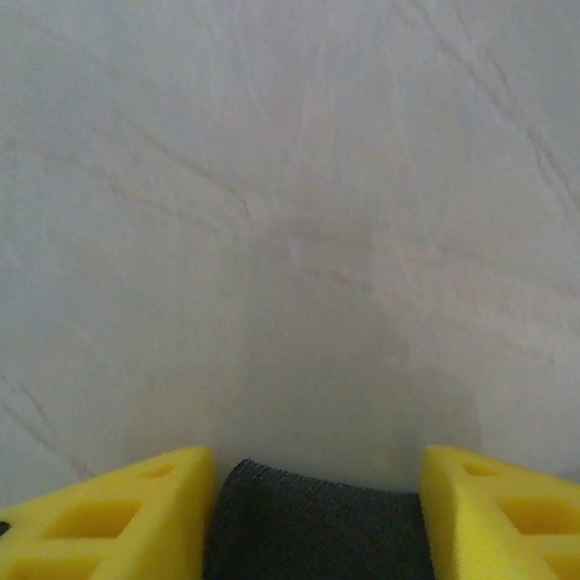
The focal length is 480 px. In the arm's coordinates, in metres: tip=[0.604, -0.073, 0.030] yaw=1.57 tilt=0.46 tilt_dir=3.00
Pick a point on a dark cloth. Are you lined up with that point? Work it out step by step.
Dark cloth: pixel (280, 525)
Where the gripper would land: (316, 467)
Offset right in the picture ≈ -0.007 m
Offset up in the picture ≈ -0.010 m
Picture right, in the arm's axes = (cos(yaw), sin(yaw)) = (cos(1.57), sin(1.57)) = (0.001, 1.000)
Picture up, in the arm's axes = (-sin(yaw), cos(yaw)) = (-1.000, 0.001)
Move = offset right * picture right + offset up * picture up = -0.007 * (0.001, 1.000) + (-0.010) * (-1.000, 0.001) = (0.010, -0.007) m
Target = tip + move = (0.604, -0.073) + (0.010, -0.007) = (0.614, -0.080) m
Distance to move = sqrt(0.010^2 + (-0.007)^2) = 0.012 m
Lined up (within 0.02 m)? 0.012 < 0.02, so yes
